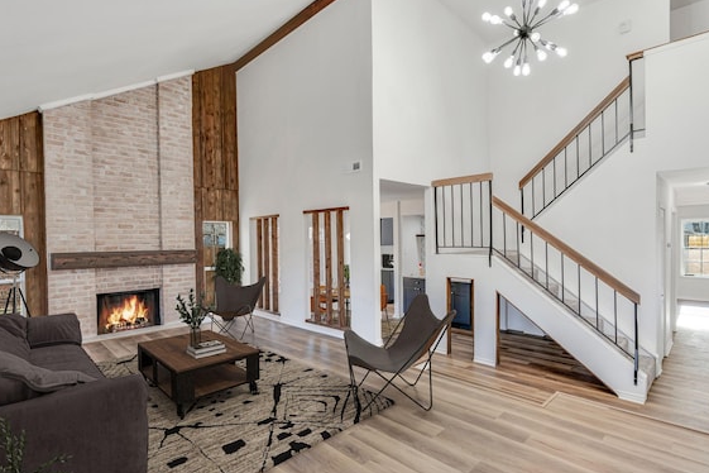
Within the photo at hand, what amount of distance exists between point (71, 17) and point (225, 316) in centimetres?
377

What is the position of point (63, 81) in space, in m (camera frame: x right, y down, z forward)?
(-3.25, -1.73, 4.20)

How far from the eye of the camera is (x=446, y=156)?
19.8 ft

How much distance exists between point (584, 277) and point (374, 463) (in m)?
3.99

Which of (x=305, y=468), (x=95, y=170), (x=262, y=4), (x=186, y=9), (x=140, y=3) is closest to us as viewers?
(x=305, y=468)

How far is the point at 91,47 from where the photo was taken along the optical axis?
3348mm

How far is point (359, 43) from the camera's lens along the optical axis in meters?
5.12

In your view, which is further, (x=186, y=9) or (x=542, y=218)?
(x=542, y=218)

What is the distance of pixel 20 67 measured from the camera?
10.3ft

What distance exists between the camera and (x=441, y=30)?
610cm

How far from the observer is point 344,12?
537 centimetres

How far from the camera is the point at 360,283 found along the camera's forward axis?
5.21 m

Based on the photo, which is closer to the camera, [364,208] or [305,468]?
[305,468]

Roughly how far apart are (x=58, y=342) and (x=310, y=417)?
274 centimetres

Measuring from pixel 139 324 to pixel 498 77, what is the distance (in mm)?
7715

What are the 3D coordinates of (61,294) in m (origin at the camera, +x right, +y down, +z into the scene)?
(-4.21, 0.83, 5.33)

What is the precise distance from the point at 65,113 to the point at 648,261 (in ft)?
26.1

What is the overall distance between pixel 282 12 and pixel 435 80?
8.48ft

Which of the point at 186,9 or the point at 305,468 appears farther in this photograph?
the point at 186,9

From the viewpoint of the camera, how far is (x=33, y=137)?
17.5 feet

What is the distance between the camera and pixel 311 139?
19.6ft

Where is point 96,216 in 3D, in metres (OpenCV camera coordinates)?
(-3.97, -0.30, 5.73)

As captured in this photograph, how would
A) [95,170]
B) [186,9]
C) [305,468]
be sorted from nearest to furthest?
1. [305,468]
2. [186,9]
3. [95,170]
